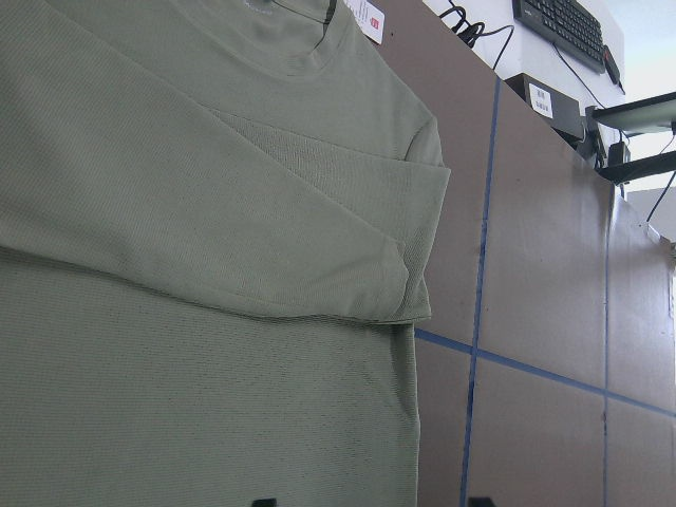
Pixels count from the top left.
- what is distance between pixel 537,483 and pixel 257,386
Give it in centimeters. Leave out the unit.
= 48.1
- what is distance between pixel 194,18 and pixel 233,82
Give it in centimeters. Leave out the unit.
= 5.6
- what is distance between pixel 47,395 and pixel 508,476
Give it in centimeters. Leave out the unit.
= 54.7
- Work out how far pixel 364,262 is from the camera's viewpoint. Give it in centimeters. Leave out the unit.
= 48.6
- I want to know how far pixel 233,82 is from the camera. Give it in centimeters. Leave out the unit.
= 41.0
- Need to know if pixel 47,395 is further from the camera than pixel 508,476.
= no
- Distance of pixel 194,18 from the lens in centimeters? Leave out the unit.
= 39.2
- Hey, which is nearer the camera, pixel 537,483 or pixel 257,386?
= pixel 257,386
